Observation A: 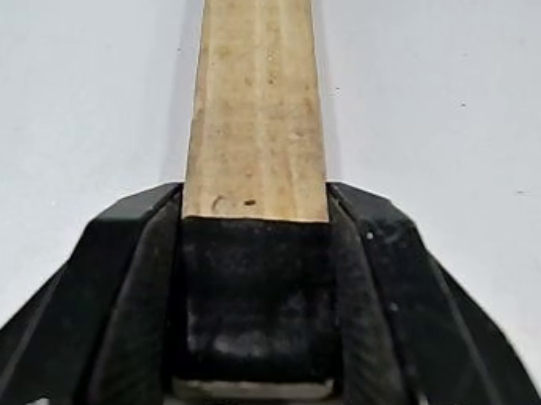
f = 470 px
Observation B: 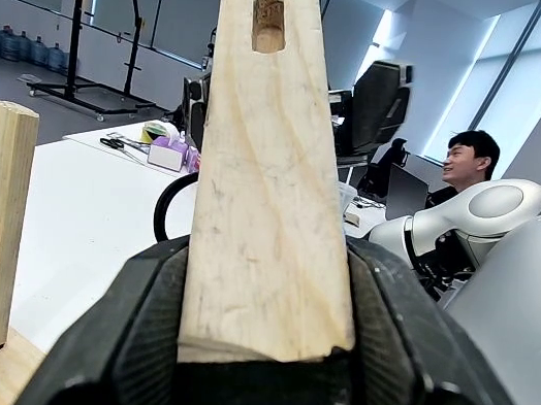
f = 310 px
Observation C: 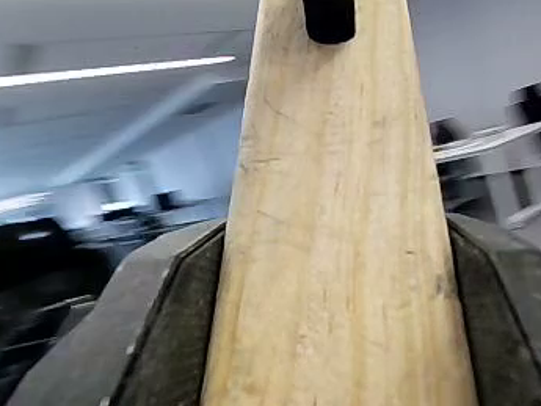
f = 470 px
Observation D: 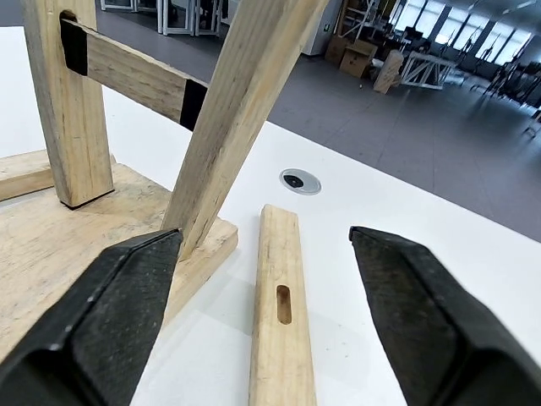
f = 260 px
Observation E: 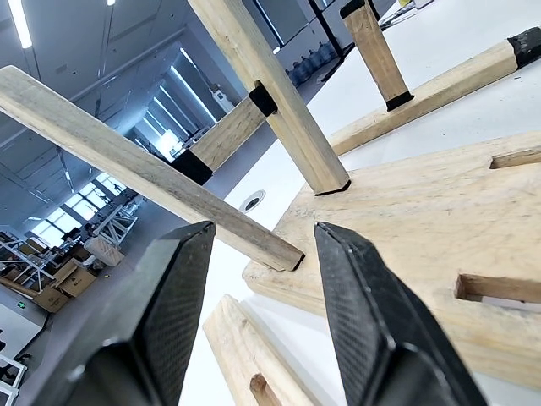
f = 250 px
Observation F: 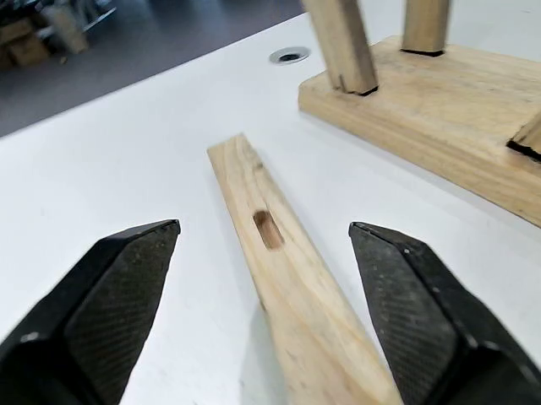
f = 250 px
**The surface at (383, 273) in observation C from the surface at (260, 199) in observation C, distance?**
Roughly 0.027 m in a straight line.

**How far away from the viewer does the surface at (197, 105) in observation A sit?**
Somewhere near 0.106 m.

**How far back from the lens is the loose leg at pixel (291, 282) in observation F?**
It's about 0.121 m away.

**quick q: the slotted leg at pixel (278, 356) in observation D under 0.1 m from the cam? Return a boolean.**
false

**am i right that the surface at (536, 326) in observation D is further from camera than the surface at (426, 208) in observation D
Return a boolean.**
false

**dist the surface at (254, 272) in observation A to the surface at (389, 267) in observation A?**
Close to 0.028 m.

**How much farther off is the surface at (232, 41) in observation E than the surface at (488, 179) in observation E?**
The surface at (232, 41) in observation E is 0.055 m farther back.

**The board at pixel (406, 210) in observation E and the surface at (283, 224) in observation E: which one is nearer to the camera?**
The board at pixel (406, 210) in observation E is nearer.

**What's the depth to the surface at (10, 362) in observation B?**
About 0.285 m from the camera.

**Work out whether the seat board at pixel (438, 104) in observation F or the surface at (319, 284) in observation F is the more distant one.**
The more distant is the seat board at pixel (438, 104) in observation F.

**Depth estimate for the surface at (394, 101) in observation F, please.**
The camera is 0.199 m from the surface at (394, 101) in observation F.

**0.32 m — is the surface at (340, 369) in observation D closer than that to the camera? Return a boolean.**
true

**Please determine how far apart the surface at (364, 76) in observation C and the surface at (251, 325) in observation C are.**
Roughly 0.058 m in a straight line.

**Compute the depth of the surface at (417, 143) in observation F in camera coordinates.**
It's about 0.178 m away.

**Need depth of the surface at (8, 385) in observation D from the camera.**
Roughly 0.040 m.

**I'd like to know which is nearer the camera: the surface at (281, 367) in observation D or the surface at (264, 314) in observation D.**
I'd say the surface at (281, 367) in observation D.

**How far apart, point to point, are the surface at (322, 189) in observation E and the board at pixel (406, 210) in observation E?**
0.088 m

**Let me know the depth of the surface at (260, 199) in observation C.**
I'd estimate 0.091 m.

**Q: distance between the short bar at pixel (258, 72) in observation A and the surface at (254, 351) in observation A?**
It's about 0.064 m.

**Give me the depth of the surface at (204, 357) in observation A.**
Estimated at 0.079 m.

